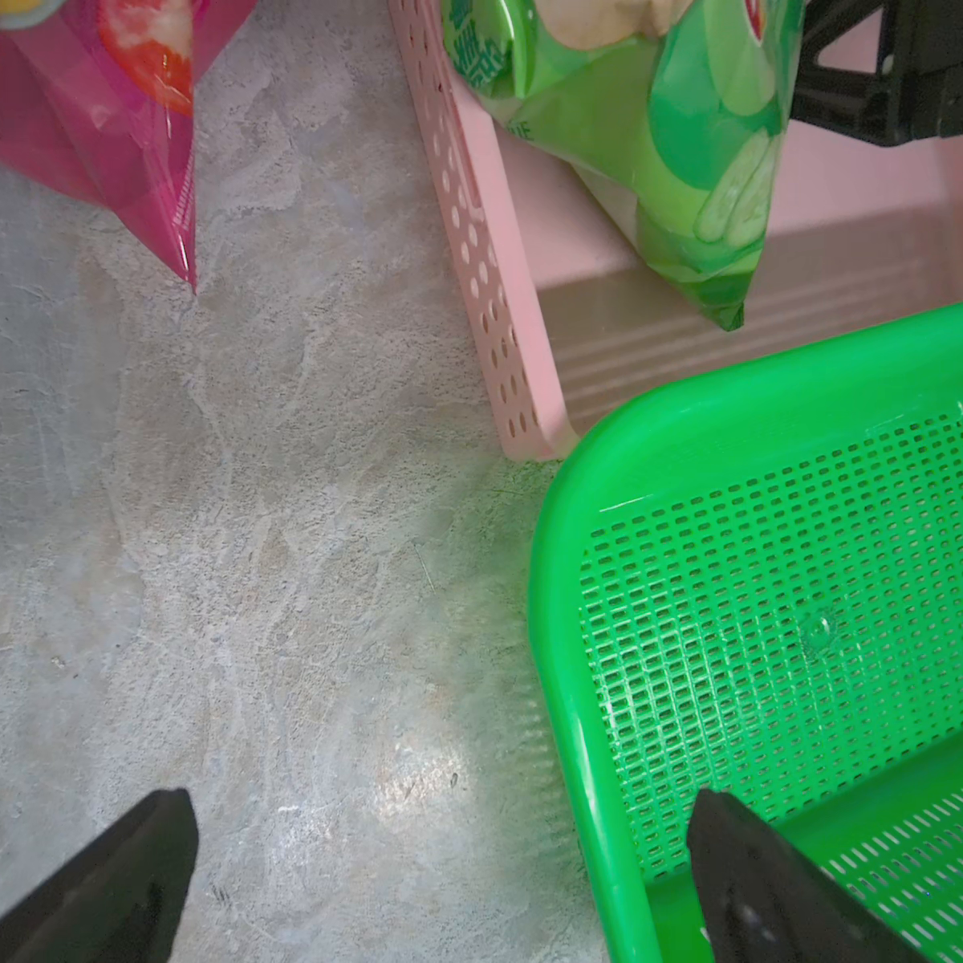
closest to end effector among the green bag @ 680,151 and the green basket @ 780,392: The green basket
